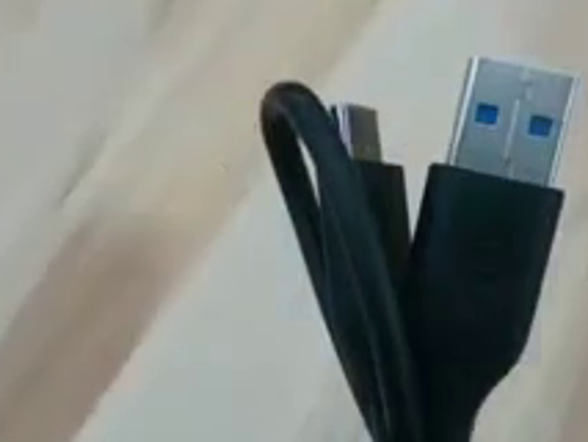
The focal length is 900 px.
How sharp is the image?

Soft and slightly blurry

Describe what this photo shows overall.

A folded black cable with a USB connector lies on a pale surface with beige and brownish diagonal streaks. A second metal-tipped connector is partly hidden behind the bend of the cable. No other objects are clearly visible.

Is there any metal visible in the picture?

Yes, there is metal visible.

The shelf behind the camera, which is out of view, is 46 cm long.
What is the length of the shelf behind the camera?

46 cm

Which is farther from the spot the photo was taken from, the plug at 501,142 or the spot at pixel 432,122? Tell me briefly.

The spot at pixel 432,122 is farther.

